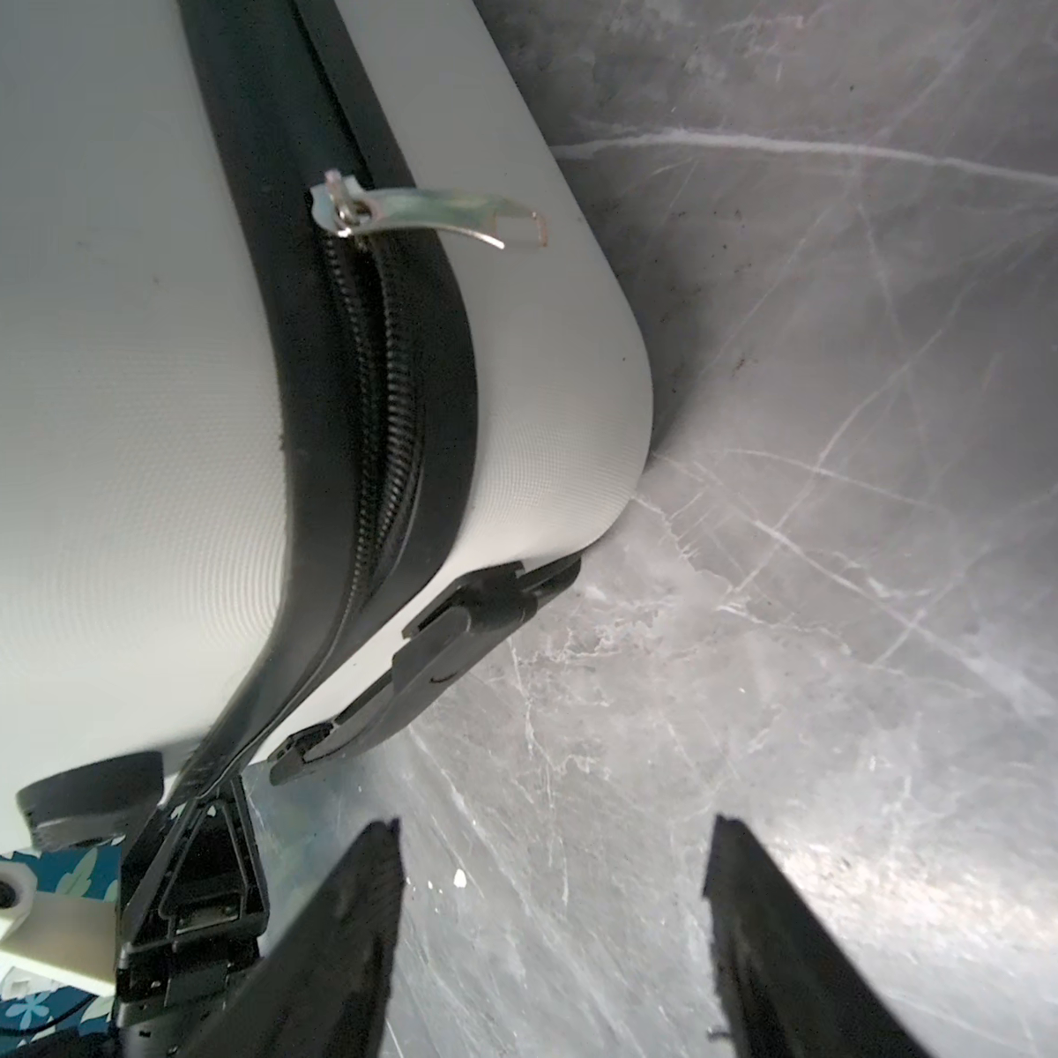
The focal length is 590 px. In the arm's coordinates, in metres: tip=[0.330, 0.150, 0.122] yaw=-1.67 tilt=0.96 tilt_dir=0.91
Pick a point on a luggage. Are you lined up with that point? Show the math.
Luggage: at (130, 472)
Spot straight below the gripper: (844, 700)
Offset right in the picture ≈ -0.042 m
Offset up in the picture ≈ 0.056 m
Picture right, in the arm's axes = (cos(yaw), sin(yaw)) = (cos(-1.67), sin(-1.67)) = (-0.099, -0.995)
Picture up, in the arm's axes = (-sin(yaw), cos(yaw)) = (0.995, -0.099)
Move = offset right × picture right + offset up × picture up = -0.042 × (-0.099, -0.995) + 0.056 × (0.995, -0.099) = (0.060, 0.036) m
New position = tip + move = (0.330, 0.150) + (0.060, 0.036) = (0.390, 0.186) m
Distance to move = √(0.060² + 0.036²) = 0.070 m
Lined up (within 0.02 m)? 0.070 ≥ 0.02, so no
